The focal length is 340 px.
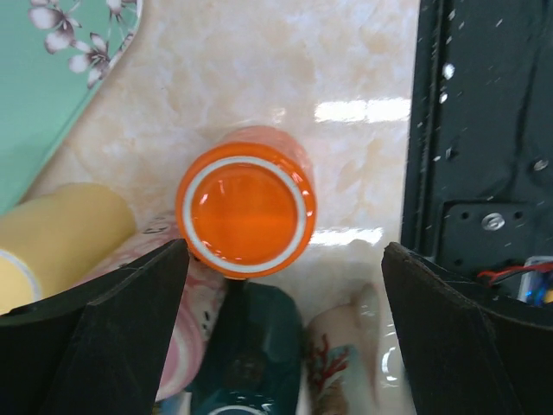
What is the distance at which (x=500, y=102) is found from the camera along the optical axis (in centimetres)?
24.3

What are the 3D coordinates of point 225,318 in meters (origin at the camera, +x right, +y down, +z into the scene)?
(-0.042, 0.084, 0.256)

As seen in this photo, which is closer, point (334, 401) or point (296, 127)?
point (334, 401)

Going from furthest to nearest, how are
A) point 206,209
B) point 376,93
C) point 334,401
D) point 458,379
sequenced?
1. point 376,93
2. point 334,401
3. point 206,209
4. point 458,379

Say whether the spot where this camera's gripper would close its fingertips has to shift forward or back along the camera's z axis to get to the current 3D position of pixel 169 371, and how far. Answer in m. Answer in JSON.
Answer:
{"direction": "forward", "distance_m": 0.036}

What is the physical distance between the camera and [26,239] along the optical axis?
0.20 metres

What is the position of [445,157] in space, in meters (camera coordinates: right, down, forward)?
(0.127, -0.039, 0.259)

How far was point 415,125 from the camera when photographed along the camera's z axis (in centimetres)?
25.5

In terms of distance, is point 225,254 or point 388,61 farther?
point 388,61

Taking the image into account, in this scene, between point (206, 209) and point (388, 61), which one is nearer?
point (206, 209)

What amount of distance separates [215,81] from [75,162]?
13.3 cm

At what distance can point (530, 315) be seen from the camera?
0.07 metres

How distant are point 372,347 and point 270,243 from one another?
0.11m

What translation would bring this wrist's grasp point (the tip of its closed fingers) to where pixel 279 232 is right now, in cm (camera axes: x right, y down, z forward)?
(-0.2, -0.5, 4.6)

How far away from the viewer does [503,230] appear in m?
0.27

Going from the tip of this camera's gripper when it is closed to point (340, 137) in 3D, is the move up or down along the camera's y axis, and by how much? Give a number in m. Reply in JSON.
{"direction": "up", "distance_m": 0.074}

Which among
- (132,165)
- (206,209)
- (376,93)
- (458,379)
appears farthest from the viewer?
(132,165)

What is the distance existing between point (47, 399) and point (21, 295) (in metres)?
0.16

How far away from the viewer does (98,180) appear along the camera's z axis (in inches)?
10.90

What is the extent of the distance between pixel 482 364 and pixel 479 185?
22.6cm

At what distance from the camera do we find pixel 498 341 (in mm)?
67

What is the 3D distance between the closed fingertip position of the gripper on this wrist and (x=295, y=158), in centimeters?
7.1

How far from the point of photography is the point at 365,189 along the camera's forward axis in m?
0.27

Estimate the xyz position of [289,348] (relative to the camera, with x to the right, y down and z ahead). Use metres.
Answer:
(0.007, 0.103, 0.247)

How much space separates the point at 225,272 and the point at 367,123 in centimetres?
15.2

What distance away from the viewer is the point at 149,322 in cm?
11.0

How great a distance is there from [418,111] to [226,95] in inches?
5.70
